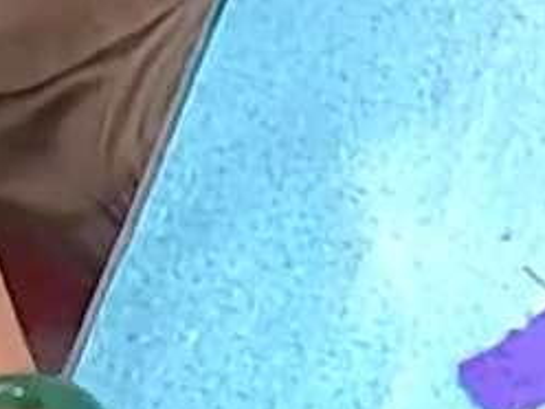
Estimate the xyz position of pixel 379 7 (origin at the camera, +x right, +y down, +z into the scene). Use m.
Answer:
(0.039, -0.072, 0.516)

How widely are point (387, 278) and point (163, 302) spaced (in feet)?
0.240

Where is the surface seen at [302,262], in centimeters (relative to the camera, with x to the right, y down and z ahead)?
(1.0, 1.9, 45.5)

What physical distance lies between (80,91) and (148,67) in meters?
0.047

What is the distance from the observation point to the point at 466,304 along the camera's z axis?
1.465 ft

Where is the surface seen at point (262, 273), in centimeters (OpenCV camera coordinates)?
(-0.3, 2.3, 45.5)

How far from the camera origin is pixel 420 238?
0.460 meters

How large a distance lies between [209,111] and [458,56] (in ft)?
0.301

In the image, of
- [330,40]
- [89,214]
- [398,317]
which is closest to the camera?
[398,317]

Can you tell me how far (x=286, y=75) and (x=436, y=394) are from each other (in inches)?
5.18

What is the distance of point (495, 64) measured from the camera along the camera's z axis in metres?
0.499

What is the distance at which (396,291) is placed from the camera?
1.473 feet

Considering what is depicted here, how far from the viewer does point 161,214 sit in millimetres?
469

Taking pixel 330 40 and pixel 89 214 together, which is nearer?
pixel 330 40

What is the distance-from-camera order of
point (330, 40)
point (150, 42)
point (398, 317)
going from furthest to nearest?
point (150, 42)
point (330, 40)
point (398, 317)

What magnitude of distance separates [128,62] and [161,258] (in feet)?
0.969

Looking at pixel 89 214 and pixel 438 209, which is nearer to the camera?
pixel 438 209

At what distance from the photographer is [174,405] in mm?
435

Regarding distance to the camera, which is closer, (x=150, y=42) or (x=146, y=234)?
(x=146, y=234)

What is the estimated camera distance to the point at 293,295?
45.0 centimetres

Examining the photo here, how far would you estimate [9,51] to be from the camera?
779 mm

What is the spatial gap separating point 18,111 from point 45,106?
1.7 cm

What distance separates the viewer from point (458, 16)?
510 mm
